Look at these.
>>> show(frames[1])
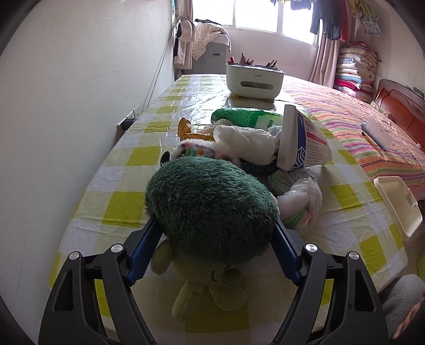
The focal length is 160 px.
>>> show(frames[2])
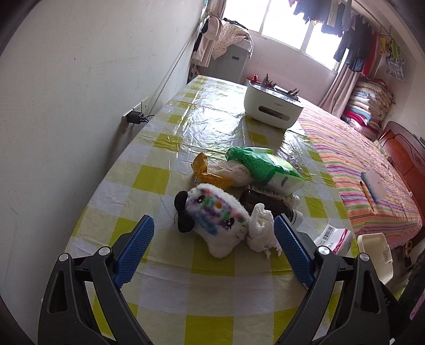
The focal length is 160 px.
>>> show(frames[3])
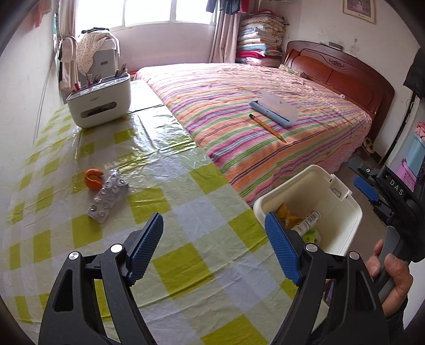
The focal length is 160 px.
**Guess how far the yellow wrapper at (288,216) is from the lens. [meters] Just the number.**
0.308

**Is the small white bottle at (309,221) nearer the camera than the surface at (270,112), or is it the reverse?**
small white bottle at (309,221)

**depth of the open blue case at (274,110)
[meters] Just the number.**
0.464

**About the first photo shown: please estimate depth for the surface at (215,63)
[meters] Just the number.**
1.752

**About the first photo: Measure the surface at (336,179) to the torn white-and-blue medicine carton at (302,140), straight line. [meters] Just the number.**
0.138

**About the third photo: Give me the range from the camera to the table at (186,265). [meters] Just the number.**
0.171

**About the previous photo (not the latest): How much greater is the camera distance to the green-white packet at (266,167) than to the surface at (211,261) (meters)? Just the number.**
0.049

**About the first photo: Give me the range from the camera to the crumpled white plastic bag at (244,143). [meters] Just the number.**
0.185

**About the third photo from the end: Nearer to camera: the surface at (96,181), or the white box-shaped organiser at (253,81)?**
surface at (96,181)

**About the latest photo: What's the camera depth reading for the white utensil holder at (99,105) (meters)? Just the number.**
0.333

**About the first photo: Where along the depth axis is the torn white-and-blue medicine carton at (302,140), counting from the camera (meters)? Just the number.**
0.175

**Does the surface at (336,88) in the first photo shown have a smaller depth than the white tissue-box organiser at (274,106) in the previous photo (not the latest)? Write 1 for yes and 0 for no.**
0

